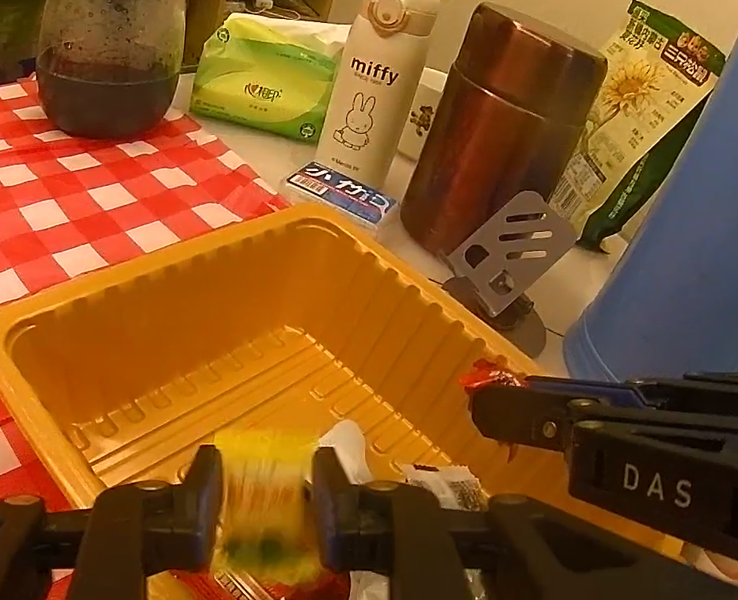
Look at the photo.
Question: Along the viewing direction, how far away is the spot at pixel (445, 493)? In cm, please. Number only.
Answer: 26.3

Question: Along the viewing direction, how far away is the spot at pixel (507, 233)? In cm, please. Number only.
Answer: 39.2

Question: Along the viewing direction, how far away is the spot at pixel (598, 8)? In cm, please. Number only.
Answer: 87.2

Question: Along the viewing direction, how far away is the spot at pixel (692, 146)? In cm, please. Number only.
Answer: 32.8

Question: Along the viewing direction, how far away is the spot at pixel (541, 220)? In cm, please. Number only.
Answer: 38.6

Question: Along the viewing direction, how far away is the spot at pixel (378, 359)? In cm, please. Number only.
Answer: 32.7

